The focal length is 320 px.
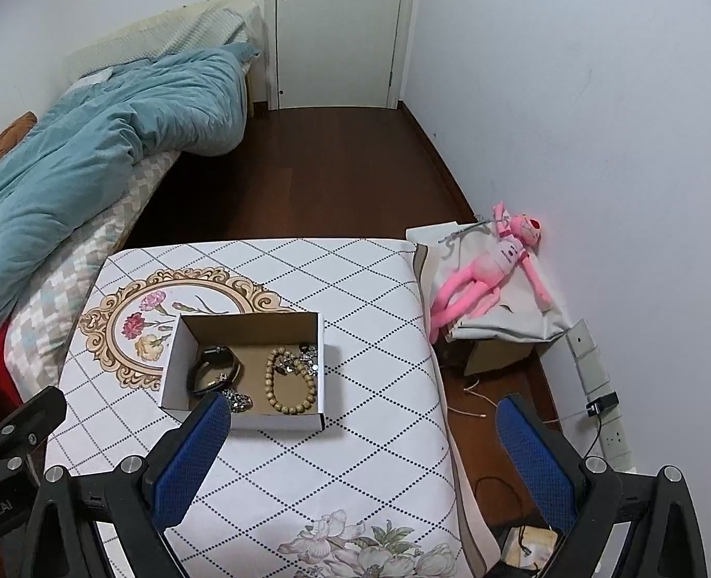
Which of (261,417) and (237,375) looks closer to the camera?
(261,417)

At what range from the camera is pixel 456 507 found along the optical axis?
29.8 cm

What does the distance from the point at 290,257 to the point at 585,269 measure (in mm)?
641

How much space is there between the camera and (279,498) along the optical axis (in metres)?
0.284

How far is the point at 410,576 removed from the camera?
0.232m

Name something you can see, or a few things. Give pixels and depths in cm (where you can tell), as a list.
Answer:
- door (339, 29): 154.3 cm
- pink plush toy (489, 268): 79.3 cm
- wall socket strip (596, 387): 55.6 cm
- band (214, 369)

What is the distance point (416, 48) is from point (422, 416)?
201.0 centimetres

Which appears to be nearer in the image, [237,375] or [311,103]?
[237,375]

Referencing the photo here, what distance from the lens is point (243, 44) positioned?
52.63 inches

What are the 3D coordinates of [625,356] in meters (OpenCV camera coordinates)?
(0.558, 0.132, 0.478)

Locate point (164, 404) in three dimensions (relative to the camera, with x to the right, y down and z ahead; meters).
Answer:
(-0.200, 0.117, 0.276)

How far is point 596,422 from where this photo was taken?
543mm

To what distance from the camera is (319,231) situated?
1.190 m

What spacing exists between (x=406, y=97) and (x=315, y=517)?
2282mm

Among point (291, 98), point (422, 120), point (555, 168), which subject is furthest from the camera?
point (291, 98)

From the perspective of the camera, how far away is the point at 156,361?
37.1 centimetres

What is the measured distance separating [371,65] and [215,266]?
6.501 ft

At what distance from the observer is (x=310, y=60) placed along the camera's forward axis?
1.704 metres
